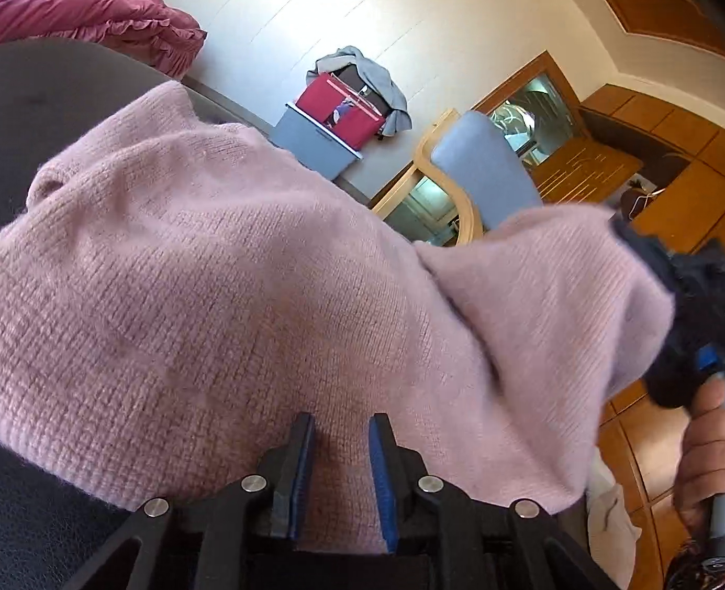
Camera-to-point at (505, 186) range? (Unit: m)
0.75 meters
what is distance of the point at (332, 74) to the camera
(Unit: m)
1.53 meters
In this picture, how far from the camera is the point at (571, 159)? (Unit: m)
2.05 meters
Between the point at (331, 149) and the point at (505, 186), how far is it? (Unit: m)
1.31 meters
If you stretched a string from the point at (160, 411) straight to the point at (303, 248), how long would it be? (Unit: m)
0.10 meters
